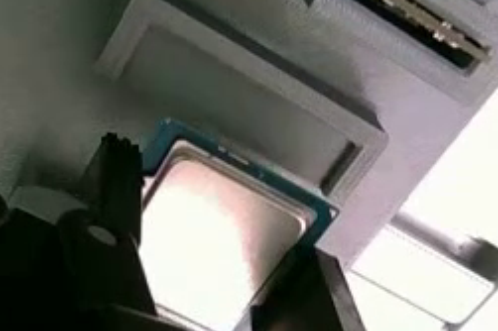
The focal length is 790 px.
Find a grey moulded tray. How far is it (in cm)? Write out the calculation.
Pixel: (209, 78)
Opposite edges: (118, 28), (369, 164)
Apparent size = √((369 - 118)² + (164 - 28)²) = 285 px
True size ≈ 5.7 cm
Depth = focal length × true size / apparent size = 790 × 5.7 / 285 = 15.8 cm
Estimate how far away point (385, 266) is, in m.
0.19
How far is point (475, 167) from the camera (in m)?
0.18
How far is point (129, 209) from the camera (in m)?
0.13
